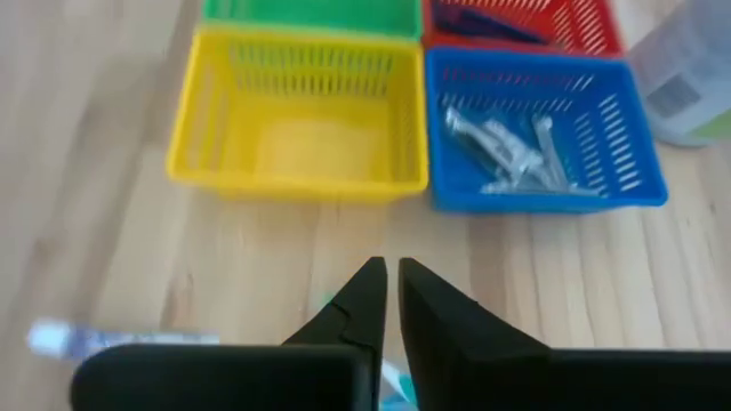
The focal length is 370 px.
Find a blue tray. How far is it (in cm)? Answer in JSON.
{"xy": [577, 89], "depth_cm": 28.7}
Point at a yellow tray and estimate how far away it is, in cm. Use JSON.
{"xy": [300, 127], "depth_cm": 29.4}
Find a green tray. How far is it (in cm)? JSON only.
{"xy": [390, 17], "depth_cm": 33.7}
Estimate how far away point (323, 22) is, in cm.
33.1
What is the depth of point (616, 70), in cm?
26.6
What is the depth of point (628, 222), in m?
0.295
